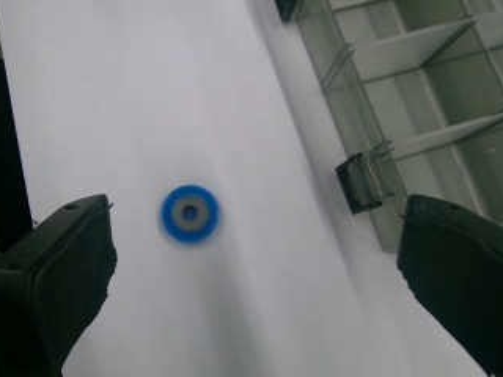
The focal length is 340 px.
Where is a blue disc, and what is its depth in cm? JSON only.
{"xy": [190, 211], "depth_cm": 17.4}
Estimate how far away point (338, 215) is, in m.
0.182
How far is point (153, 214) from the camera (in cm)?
17.8
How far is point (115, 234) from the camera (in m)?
0.175
